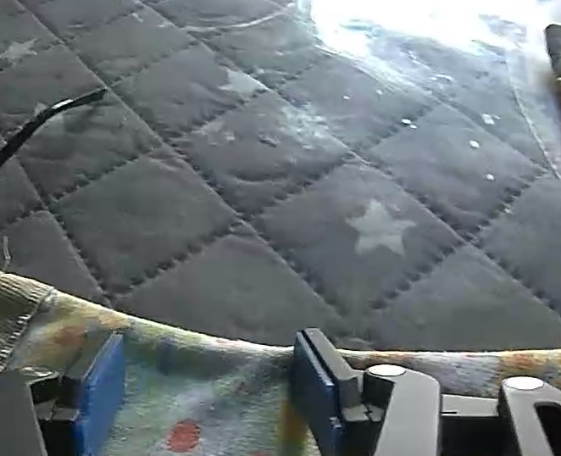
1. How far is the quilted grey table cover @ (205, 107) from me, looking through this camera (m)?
0.256 m
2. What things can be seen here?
A grey quilted cover with stars, a multicoloured cloth, a thin black cord-like object and the gripper's jaws.
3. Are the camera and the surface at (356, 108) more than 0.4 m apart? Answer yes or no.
No
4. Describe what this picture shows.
A gripper with blue-padded jaws is over a colourful patterned cloth lying on a grey quilted cover with pale stars, with bright light shining at the top.
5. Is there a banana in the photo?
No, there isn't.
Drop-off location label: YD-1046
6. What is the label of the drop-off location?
The drop-off location label is YD-1046.
